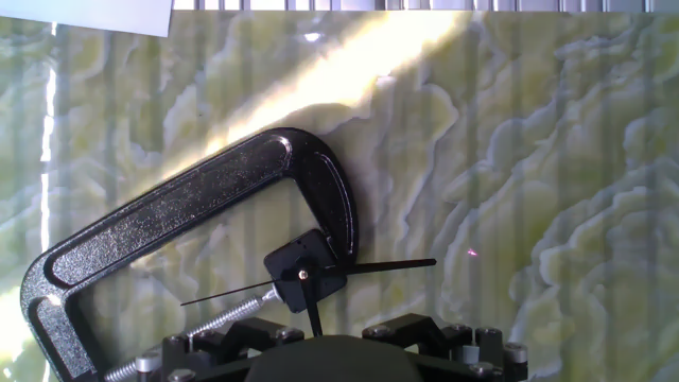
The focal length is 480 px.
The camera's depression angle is 89°.
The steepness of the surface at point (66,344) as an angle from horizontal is 4°.
